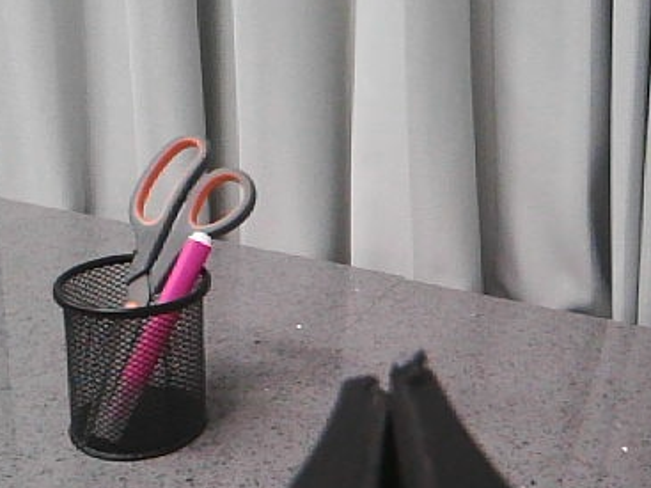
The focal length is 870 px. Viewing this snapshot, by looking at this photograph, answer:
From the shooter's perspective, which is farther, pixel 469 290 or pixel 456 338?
pixel 469 290

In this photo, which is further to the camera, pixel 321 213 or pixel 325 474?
pixel 321 213

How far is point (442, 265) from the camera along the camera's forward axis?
776mm

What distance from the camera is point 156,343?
51.9 centimetres

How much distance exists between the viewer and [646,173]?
688 millimetres

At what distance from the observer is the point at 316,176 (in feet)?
2.68

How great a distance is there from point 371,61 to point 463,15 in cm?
8.9

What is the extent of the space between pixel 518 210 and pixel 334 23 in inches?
9.36

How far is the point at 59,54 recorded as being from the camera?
899 millimetres

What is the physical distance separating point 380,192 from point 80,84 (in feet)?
1.16

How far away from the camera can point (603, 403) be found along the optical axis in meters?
0.59

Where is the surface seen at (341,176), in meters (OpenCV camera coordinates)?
(0.015, -0.064, 0.828)

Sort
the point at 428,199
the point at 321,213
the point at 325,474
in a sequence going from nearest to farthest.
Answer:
the point at 325,474 → the point at 428,199 → the point at 321,213

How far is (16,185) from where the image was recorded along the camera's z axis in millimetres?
967

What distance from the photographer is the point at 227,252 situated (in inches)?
32.95

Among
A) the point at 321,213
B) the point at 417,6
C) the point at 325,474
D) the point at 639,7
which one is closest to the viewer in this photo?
the point at 325,474

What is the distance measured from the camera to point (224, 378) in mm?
611

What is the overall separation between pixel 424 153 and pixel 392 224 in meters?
0.08

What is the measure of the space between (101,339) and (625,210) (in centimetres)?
42.6

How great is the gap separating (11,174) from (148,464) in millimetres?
544

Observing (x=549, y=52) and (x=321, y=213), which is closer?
(x=549, y=52)

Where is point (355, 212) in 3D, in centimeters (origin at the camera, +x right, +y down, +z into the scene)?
(2.8, -3.0, 81.0)

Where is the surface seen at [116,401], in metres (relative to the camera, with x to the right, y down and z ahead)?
(-0.122, 0.092, 0.527)
